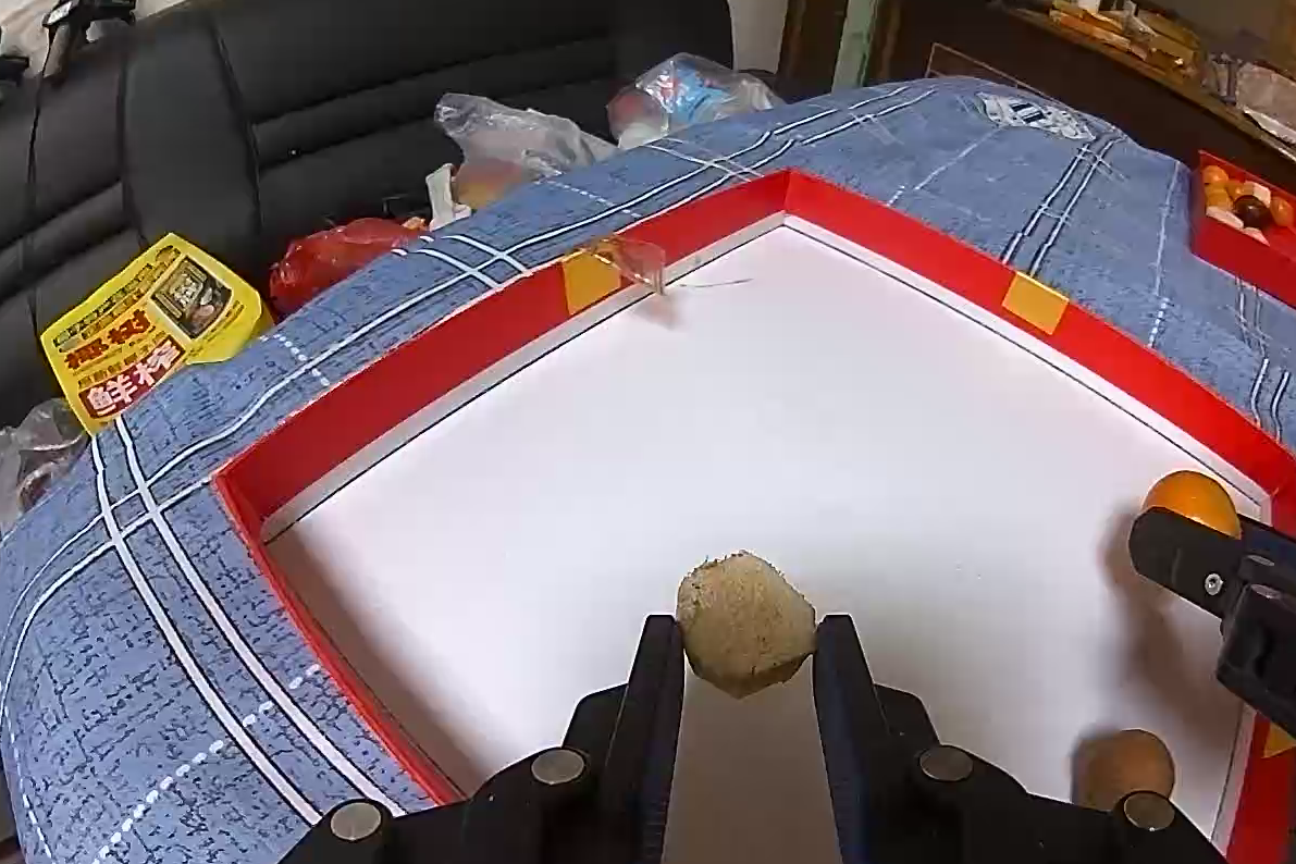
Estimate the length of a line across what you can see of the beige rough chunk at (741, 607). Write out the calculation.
Physical span ~ 2.6 cm
Edge pixels: (724, 556), (768, 688)
Span in the image = sqrt((768 - 724)**2 + (688 - 556)**2) = 139 px
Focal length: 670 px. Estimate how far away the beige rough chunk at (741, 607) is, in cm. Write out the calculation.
Depth = focal length * physical span / span in the image = 670 * 2.6 / 139 = 12.5 cm
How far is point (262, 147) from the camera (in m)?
0.681
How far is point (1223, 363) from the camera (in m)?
0.281
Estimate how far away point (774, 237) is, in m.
0.287
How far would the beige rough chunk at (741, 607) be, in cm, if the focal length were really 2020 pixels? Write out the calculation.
Depth = focal length * physical span / span in the image = 2020 * 2.6 / 139 = 37.8 cm
